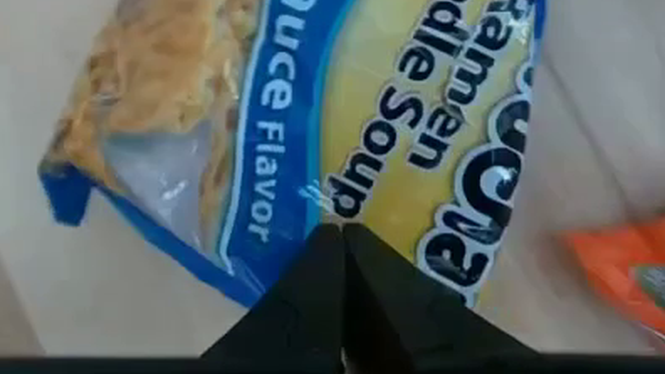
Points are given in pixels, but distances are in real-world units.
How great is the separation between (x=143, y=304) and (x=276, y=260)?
0.062 meters

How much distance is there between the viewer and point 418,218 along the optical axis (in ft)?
0.365

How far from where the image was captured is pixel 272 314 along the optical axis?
0.069m

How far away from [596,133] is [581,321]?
0.050 meters

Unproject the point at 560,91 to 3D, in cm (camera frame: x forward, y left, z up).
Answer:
(15.0, -6.1, 2.6)

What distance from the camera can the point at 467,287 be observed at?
11.1 cm

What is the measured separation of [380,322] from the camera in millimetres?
72

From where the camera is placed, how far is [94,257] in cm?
15.3

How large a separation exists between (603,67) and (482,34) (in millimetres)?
56

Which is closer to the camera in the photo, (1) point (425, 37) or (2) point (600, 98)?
(1) point (425, 37)

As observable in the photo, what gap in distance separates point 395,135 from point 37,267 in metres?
0.113

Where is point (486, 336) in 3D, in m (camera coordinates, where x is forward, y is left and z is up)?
(0.066, -0.018, -0.017)

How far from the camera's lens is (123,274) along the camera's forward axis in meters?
0.153

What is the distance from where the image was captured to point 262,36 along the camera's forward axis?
11.2 cm

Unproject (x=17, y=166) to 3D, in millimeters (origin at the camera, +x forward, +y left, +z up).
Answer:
(153, 93, 6)

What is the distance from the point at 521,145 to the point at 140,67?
0.081 metres

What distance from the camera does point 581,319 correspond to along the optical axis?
0.151m

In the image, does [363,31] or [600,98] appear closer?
[363,31]

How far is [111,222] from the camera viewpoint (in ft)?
0.501

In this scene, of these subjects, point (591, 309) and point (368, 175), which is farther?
point (591, 309)

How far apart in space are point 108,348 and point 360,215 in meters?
0.091
